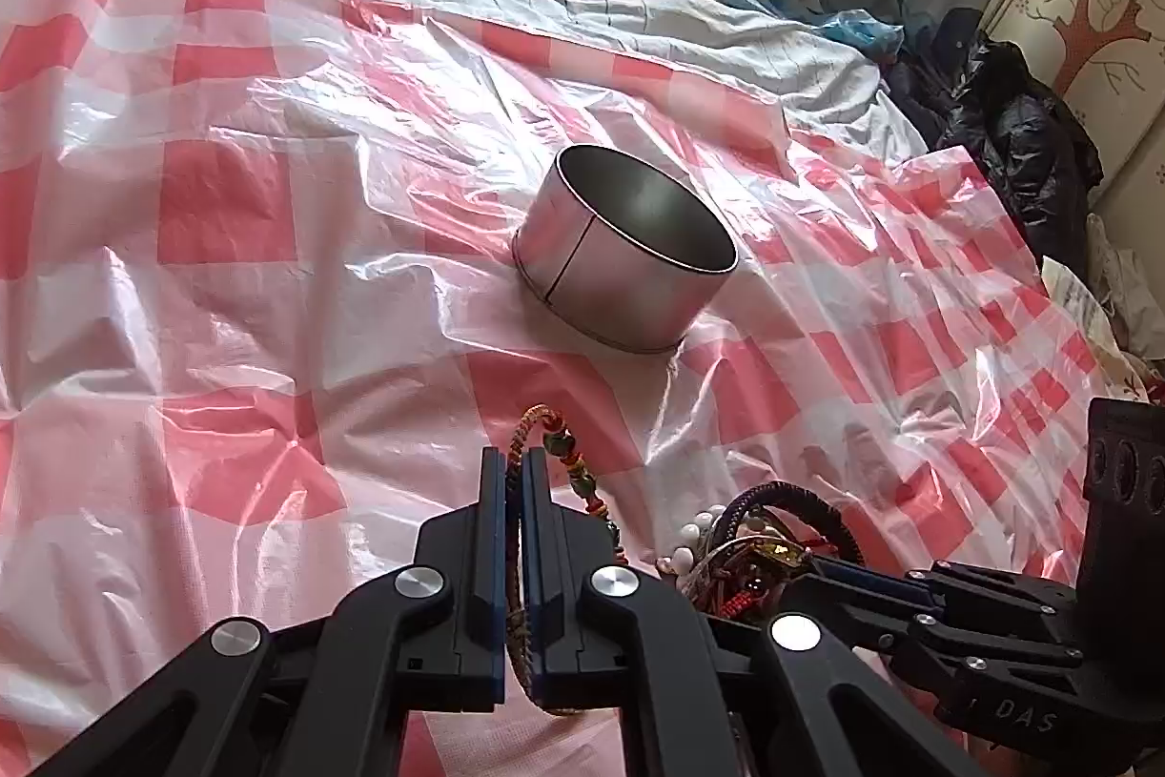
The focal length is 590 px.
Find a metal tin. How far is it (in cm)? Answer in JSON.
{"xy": [620, 250], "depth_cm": 23.1}
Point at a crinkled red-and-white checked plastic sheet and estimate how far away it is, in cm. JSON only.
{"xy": [137, 310], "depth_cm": 17.8}
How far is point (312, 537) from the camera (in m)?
0.149
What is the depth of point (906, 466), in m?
0.265
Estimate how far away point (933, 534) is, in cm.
23.4
